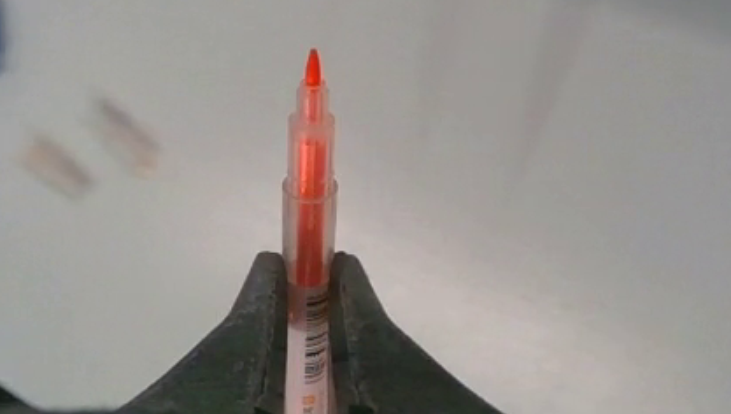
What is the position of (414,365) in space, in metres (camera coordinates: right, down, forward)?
(0.006, 0.019, 0.091)

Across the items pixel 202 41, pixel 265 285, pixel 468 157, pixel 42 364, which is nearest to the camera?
pixel 265 285

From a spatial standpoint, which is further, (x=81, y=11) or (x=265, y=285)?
(x=81, y=11)

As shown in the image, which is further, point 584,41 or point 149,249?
point 149,249

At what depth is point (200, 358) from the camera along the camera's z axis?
0.093 meters

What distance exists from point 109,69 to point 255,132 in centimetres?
6.8

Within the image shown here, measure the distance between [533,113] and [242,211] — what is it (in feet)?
0.367

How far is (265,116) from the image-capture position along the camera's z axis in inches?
10.38

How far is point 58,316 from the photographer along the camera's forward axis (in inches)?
13.08

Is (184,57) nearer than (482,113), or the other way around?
(482,113)

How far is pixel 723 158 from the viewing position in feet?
0.686

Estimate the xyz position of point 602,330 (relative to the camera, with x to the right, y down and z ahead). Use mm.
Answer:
(71, 37, 235)

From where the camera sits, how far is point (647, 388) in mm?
234

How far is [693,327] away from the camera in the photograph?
0.224m

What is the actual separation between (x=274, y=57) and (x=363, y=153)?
4.5 centimetres

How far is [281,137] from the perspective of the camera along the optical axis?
263 mm

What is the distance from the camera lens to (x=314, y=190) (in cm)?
12.9

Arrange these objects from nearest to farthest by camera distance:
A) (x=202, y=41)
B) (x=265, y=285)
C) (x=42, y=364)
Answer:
(x=265, y=285)
(x=202, y=41)
(x=42, y=364)

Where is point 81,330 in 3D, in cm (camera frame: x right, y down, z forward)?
(-12.6, 5.5, 32.9)

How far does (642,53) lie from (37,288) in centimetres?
26.7

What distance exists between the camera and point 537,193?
0.760ft

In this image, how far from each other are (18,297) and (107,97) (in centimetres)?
11.6
